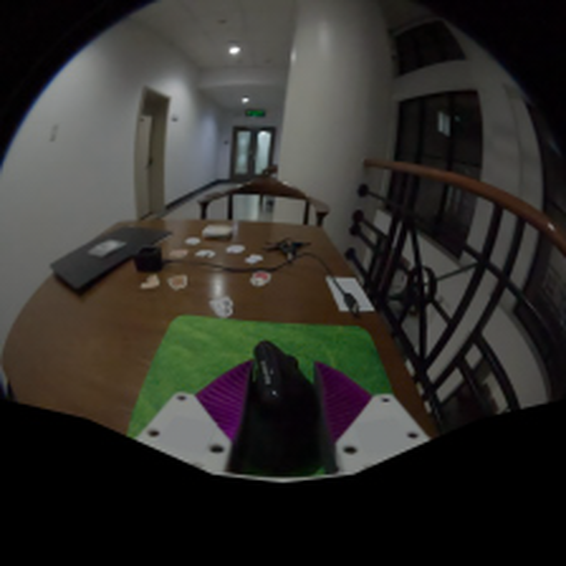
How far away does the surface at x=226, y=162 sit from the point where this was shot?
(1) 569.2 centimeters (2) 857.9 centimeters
(1)
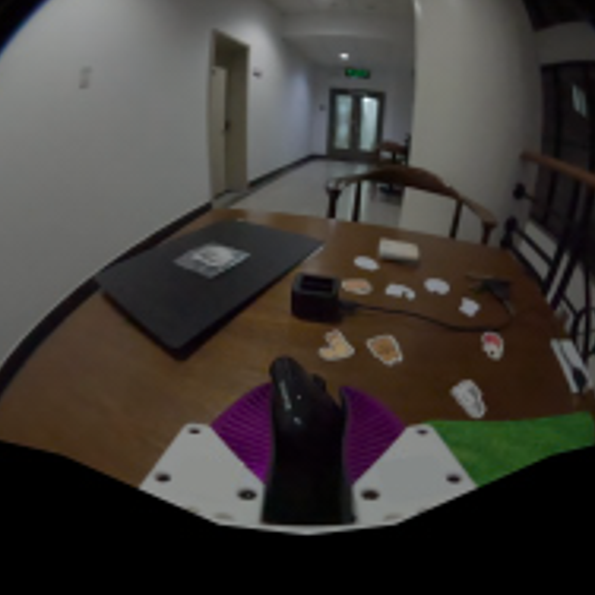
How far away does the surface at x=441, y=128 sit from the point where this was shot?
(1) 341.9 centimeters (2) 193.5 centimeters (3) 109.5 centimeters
(3)
